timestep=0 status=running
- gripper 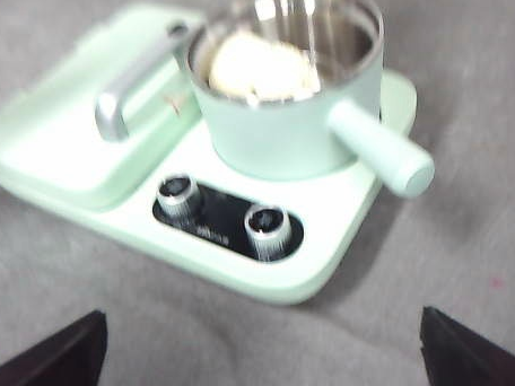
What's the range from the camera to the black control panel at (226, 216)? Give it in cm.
40.0 cm.
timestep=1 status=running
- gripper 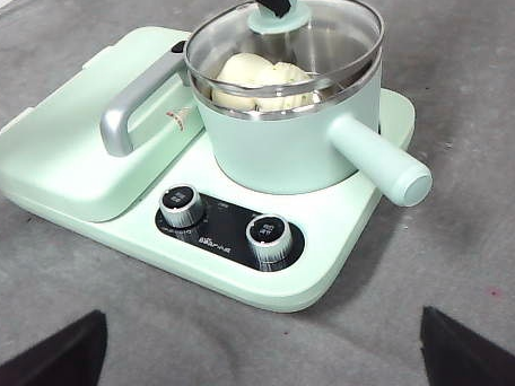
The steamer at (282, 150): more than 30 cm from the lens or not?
Yes.
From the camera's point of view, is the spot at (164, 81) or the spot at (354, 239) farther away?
The spot at (164, 81).
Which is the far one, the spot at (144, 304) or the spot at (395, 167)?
The spot at (144, 304).
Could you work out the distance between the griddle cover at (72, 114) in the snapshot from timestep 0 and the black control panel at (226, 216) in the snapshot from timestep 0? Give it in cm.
18.4 cm.
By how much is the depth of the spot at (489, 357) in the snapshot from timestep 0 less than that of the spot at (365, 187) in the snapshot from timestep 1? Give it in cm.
31.9 cm.
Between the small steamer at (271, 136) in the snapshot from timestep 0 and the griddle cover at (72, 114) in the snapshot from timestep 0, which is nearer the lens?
The small steamer.
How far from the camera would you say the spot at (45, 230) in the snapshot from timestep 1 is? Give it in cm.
52.0 cm.
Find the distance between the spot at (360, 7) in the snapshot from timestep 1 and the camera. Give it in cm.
41.0 cm.
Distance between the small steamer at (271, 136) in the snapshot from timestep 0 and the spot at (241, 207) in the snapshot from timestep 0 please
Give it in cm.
6.4 cm.
